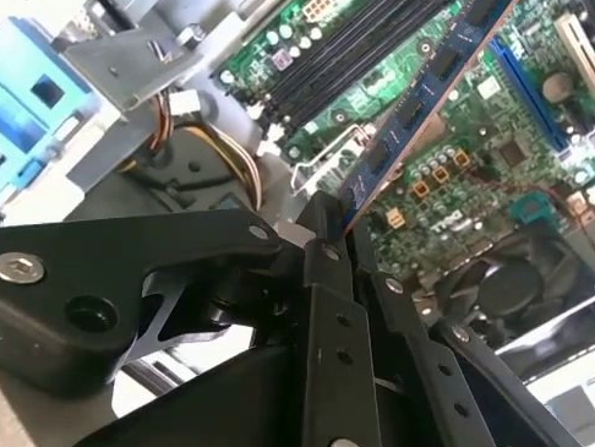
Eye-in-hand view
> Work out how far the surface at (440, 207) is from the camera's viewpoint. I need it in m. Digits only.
0.375
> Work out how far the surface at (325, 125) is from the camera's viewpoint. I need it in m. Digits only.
0.359
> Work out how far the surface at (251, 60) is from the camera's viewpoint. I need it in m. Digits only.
0.341
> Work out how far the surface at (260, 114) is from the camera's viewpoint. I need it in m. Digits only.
0.339
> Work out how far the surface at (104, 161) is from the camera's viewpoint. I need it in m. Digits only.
0.265
